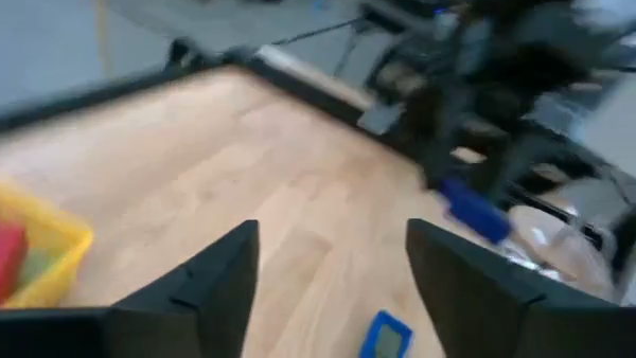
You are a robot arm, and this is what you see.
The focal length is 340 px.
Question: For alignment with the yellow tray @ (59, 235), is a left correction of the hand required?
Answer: Yes

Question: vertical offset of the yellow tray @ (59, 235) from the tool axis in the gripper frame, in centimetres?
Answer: You'd move 7.3 centimetres down.

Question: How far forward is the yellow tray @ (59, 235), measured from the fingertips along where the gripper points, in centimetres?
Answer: 11.9 centimetres along the approach axis.

